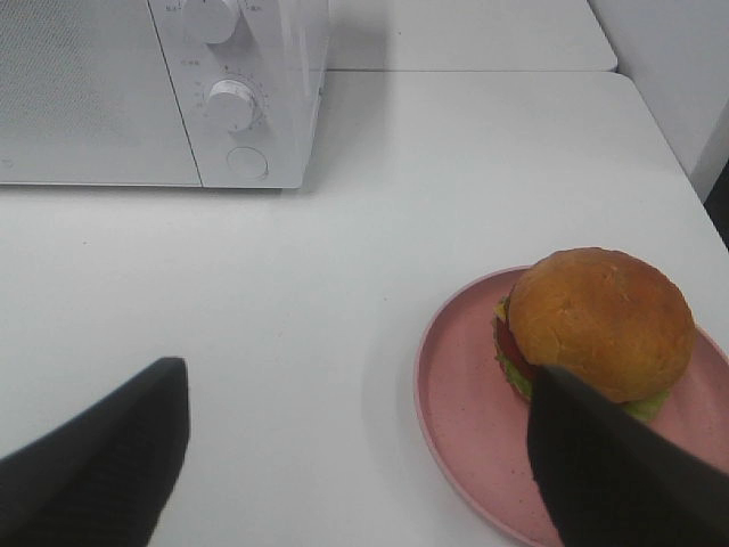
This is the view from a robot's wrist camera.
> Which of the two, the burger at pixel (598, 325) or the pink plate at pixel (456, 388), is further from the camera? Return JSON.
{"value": "pink plate"}
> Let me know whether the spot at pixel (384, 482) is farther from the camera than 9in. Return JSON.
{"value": true}
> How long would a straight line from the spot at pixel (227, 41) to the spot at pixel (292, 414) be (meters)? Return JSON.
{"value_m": 0.271}
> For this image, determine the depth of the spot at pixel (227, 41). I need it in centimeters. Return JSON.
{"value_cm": 42.1}
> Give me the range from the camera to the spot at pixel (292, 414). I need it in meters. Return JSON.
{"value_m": 0.379}
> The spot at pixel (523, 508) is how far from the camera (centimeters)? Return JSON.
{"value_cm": 33.0}
